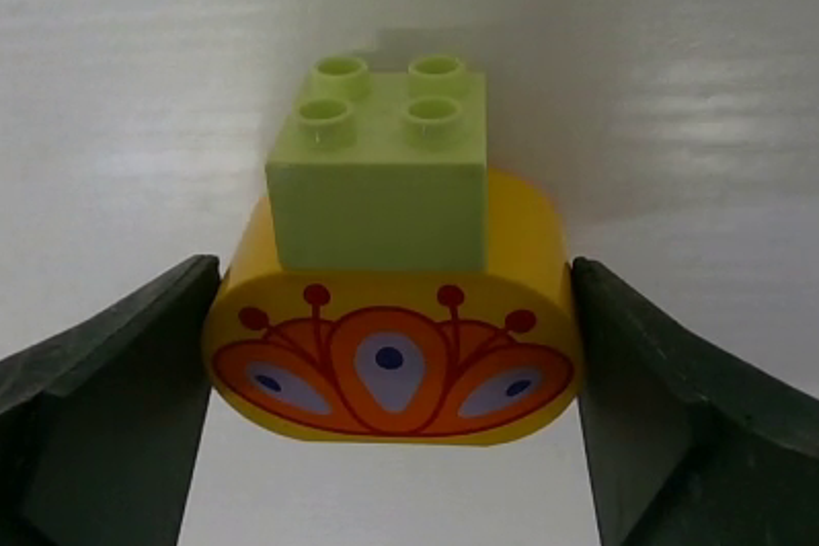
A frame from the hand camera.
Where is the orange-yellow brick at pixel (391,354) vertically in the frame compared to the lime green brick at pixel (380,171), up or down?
down
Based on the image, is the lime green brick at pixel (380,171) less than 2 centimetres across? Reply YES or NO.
NO
